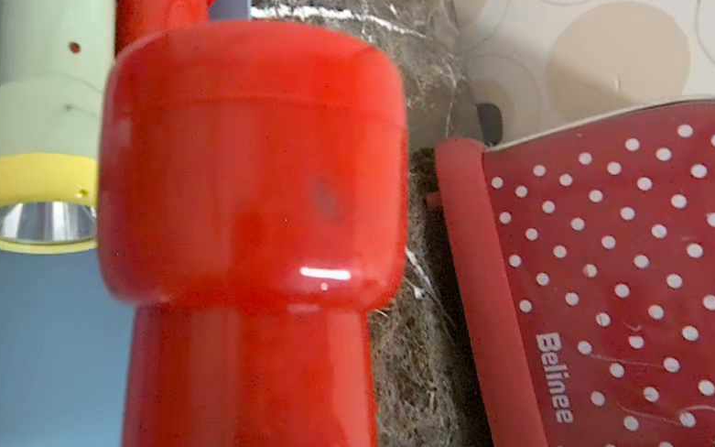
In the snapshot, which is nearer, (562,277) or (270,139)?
(270,139)

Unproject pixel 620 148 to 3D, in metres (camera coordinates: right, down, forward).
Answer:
(0.138, -0.040, 0.365)

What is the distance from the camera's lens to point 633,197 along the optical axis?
360mm

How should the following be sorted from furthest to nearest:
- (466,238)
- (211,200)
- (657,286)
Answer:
1. (466,238)
2. (657,286)
3. (211,200)

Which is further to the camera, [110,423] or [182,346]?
[110,423]

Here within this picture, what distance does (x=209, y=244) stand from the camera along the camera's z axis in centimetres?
7.2

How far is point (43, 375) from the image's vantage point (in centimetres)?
17.3

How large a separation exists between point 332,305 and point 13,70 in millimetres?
119

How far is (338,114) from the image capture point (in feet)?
0.253

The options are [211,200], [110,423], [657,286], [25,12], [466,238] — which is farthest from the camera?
[466,238]

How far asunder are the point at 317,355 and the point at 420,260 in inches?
12.50

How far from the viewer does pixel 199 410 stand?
73mm

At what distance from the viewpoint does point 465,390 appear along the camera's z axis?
40.5cm

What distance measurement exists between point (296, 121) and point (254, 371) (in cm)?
2.8

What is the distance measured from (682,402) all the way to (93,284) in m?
0.290

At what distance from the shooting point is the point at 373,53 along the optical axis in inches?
3.21

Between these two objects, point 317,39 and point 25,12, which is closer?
point 317,39

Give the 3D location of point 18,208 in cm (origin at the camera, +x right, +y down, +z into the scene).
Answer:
(-9.0, -0.3, 15.0)

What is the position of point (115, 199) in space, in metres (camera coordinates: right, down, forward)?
(-0.031, -0.003, 0.075)

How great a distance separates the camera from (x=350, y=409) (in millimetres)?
80

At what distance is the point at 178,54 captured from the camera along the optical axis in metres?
0.073

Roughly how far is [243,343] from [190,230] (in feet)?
0.046
